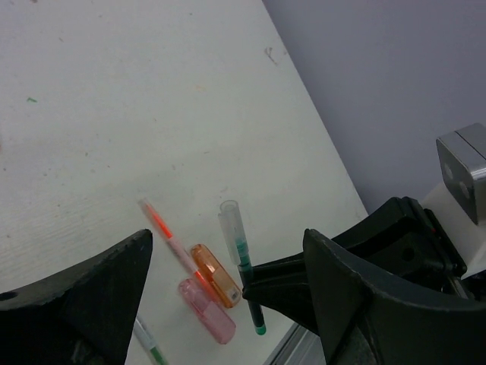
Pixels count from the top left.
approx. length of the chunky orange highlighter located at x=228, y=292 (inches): 3
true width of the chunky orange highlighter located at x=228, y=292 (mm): 24
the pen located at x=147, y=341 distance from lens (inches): 11
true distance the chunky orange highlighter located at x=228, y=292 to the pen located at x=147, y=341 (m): 0.10
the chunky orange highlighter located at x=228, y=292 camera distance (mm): 347
